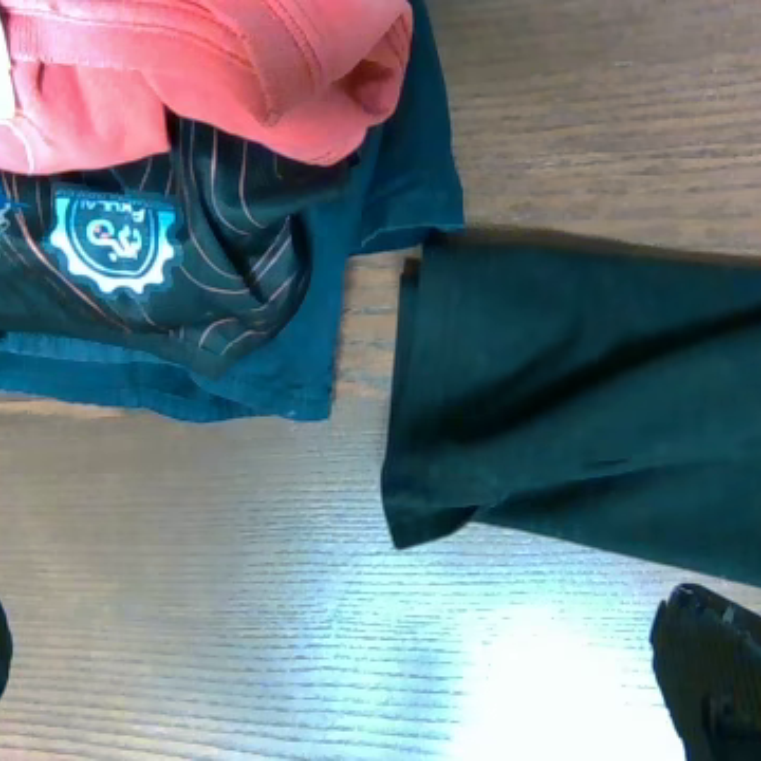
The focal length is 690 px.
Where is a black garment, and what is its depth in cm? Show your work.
Location: (724, 421)
Edges: (692, 567), (715, 266)
Size in pixels = sqrt((715 - 692)**2 + (567 - 266)**2) = 302 px
True size ~ 13.2 cm
Distance = focal length * true size / size in pixels = 690 * 13.2 / 302 = 30.2 cm
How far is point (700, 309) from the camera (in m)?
0.297
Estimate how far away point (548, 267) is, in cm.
30.6
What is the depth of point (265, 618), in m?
0.340
